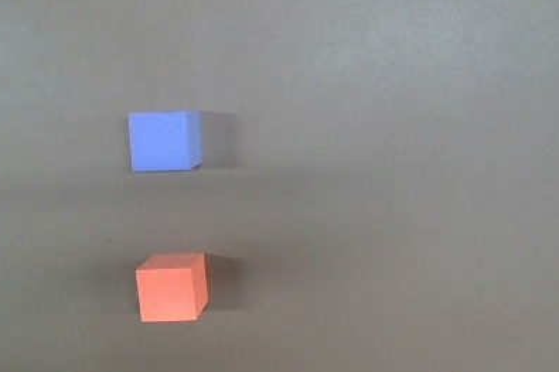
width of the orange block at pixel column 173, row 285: 8 cm
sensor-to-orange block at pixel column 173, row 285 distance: 60 cm
